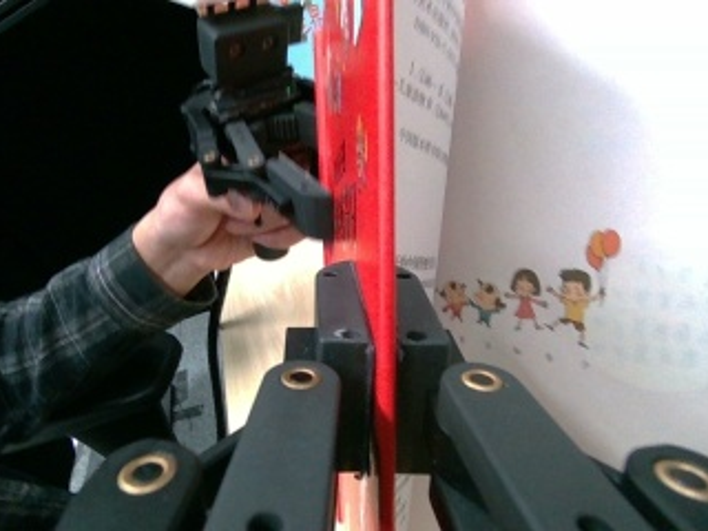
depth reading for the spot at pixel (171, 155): 113 centimetres.
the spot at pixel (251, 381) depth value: 36 centimetres.
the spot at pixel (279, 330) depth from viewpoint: 40 centimetres.
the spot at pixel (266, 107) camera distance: 25 centimetres.
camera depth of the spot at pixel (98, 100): 101 centimetres.
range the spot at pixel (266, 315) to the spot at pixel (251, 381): 7 centimetres.
